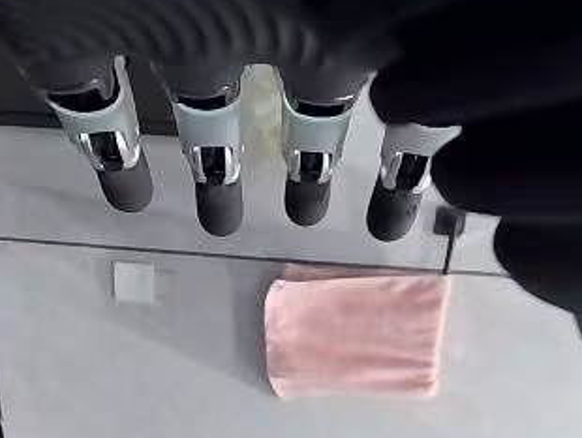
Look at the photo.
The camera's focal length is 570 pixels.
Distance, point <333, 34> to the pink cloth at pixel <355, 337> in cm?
About 112 cm.
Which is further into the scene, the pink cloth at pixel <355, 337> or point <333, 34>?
The pink cloth at pixel <355, 337>, by depth.
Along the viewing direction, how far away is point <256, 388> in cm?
The camera is 122 cm from point <256, 388>.
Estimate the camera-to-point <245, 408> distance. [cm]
The camera is 123 cm from point <245, 408>.
